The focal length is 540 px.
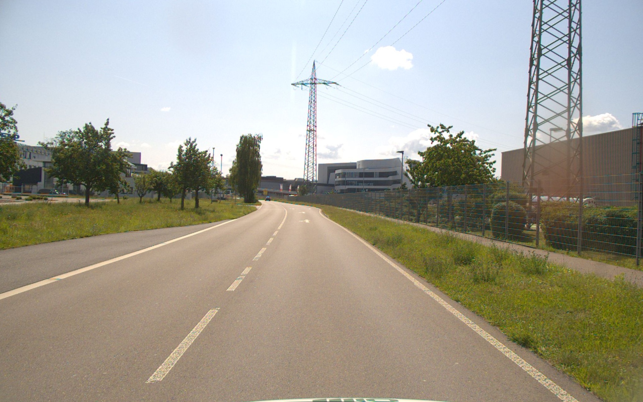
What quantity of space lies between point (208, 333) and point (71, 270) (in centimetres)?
613

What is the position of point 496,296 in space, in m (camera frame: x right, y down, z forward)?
(2.54, 1.40, 8.09)

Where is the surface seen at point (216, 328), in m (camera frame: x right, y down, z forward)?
(-1.30, 1.47, 6.38)

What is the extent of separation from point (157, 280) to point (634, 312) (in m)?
7.77

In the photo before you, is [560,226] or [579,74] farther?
[579,74]

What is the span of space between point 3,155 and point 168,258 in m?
16.9

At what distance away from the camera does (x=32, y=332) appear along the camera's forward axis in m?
6.09

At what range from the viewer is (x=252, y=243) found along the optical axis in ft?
60.0

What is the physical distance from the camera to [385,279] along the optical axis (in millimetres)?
10402

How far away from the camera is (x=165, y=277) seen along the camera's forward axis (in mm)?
10422

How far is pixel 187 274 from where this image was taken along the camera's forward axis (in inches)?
424

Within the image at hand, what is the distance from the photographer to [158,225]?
89.5 ft

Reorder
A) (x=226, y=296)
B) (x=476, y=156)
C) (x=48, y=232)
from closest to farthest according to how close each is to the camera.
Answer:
(x=226, y=296)
(x=48, y=232)
(x=476, y=156)

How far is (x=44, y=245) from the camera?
17.0 m

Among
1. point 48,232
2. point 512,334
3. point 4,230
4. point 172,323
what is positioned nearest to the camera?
point 512,334

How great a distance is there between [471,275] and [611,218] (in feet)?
33.0

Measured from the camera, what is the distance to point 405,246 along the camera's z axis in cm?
1613

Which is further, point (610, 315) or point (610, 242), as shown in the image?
point (610, 242)

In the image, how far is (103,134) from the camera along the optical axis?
4128cm

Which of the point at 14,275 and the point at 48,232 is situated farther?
the point at 48,232

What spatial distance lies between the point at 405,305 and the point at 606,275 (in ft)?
17.9

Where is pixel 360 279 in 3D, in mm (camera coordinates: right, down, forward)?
(654, 1508, 10521)

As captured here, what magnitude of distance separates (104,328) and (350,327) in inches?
115
